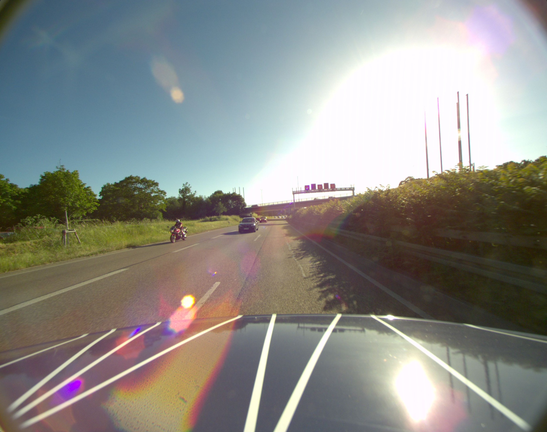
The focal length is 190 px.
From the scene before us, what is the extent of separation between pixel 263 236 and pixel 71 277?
432 inches

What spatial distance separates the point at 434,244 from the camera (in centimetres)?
428

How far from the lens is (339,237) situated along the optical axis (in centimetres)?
1006

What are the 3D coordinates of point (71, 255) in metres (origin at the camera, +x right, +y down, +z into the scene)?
(-9.65, 1.78, 9.12)

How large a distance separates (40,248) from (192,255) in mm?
8766

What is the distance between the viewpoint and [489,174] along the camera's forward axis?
440 centimetres

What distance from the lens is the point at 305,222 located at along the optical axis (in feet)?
76.8

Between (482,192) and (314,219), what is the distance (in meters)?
13.7

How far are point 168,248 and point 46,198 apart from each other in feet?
117

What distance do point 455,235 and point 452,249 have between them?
0.58 meters

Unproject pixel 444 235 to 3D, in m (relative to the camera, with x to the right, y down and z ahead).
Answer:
(3.59, 0.37, 4.05)

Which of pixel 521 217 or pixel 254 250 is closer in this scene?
pixel 521 217

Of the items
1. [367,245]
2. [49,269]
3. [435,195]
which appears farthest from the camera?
[49,269]

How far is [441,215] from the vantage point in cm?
443

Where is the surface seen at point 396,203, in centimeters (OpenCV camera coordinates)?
(392, -46, 615)

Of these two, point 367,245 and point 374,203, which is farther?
point 374,203

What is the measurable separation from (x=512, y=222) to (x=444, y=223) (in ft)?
4.92

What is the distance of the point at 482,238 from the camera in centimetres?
341

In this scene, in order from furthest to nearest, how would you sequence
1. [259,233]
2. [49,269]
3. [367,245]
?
1. [259,233]
2. [49,269]
3. [367,245]

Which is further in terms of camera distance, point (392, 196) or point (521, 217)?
point (392, 196)

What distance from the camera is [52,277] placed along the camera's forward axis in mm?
6282

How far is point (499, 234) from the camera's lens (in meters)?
3.02

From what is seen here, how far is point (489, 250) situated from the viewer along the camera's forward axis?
3198 millimetres
